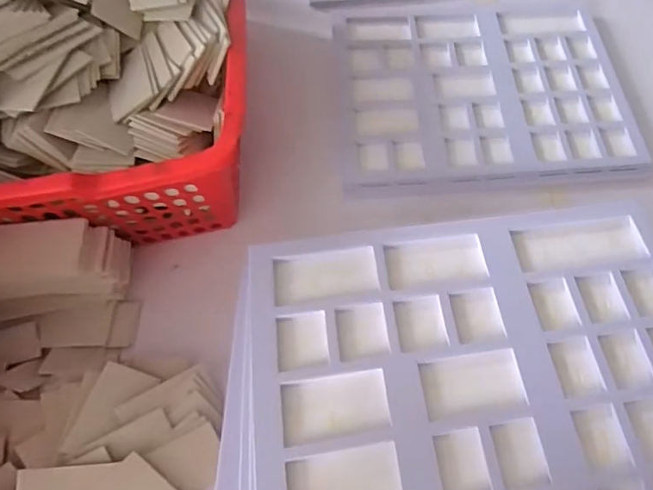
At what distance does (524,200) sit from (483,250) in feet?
0.651

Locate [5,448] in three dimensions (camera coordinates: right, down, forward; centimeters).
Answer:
(-29.9, 19.5, 54.7)

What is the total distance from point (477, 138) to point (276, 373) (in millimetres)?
438

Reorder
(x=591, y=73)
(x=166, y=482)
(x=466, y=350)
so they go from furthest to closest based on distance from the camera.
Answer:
(x=591, y=73), (x=166, y=482), (x=466, y=350)

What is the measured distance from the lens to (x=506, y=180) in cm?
68.8

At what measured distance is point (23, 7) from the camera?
0.597m

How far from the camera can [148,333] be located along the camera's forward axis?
628mm

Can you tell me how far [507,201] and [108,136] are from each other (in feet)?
1.573

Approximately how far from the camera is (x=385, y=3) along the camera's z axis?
0.876 metres

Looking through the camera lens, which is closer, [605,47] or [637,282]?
[637,282]

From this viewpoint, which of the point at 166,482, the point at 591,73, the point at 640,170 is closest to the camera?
the point at 166,482

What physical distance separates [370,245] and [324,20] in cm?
48.3

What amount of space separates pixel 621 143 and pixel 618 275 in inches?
11.17

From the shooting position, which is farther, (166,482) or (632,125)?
(632,125)

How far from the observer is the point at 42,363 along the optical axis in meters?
0.598

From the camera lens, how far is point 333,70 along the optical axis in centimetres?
79.6

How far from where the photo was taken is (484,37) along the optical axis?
81.1cm

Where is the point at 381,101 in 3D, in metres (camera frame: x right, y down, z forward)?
(0.084, -0.207, 0.760)

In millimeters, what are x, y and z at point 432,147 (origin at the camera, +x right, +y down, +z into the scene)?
(151, -134, 712)

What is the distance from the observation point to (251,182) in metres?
0.702

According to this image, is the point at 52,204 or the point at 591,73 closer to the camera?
the point at 52,204

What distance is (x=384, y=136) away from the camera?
2.385 ft

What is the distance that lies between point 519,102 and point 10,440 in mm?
729
